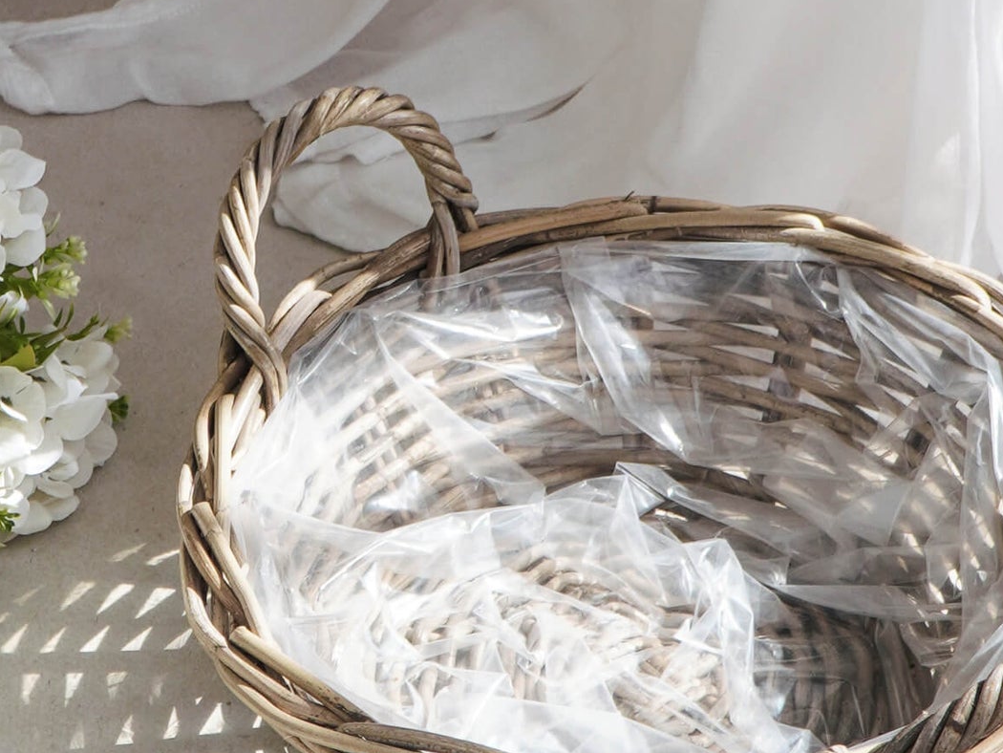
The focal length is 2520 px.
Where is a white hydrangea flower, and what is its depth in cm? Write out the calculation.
Location: (69, 431)
Edge pixels: (36, 532), (100, 329)
Apparent size = √((100 − 36)² + (532 − 329)²) = 213 px
True size ≈ 9.9 cm
Distance from the camera = focal length × true size / apparent size = 2520 × 9.9 / 213 = 117.1 cm
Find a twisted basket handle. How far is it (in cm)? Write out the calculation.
Location: (274, 164)
Edge pixels: (219, 300), (426, 115)
Apparent size = √((426 − 219)² + (300 − 115)²) = 278 px
True size ≈ 11.4 cm
Distance from the camera = focal length × true size / apparent size = 2520 × 11.4 / 278 = 103.3 cm
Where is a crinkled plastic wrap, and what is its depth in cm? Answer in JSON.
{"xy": [658, 509], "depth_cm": 118.9}
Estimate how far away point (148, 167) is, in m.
1.364
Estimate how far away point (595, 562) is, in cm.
115.6
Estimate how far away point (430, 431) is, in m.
1.159
